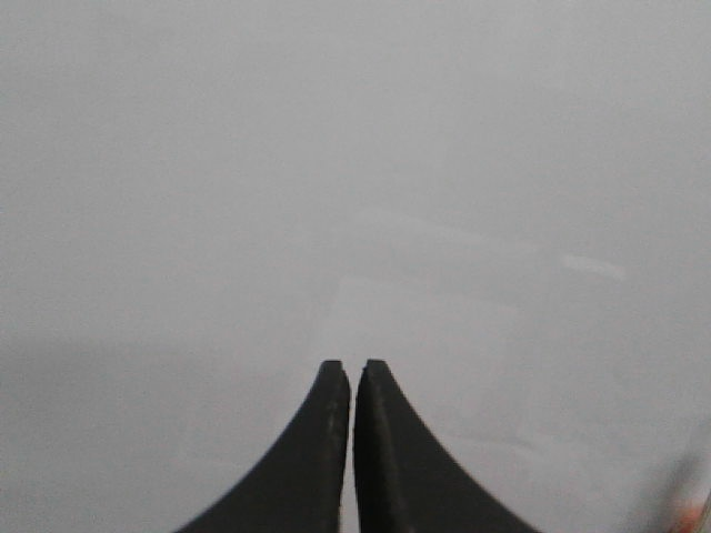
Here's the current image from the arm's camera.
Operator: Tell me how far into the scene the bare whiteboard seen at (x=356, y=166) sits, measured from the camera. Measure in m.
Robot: ~0.195m
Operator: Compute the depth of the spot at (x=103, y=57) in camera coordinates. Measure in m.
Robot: ~0.178m
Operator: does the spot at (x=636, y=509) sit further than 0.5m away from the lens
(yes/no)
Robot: no
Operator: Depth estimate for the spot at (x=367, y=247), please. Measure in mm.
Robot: ~204mm
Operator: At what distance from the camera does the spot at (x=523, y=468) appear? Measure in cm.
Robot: ~23.9cm
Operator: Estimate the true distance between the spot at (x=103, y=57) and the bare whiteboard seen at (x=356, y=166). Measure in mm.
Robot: ~89mm
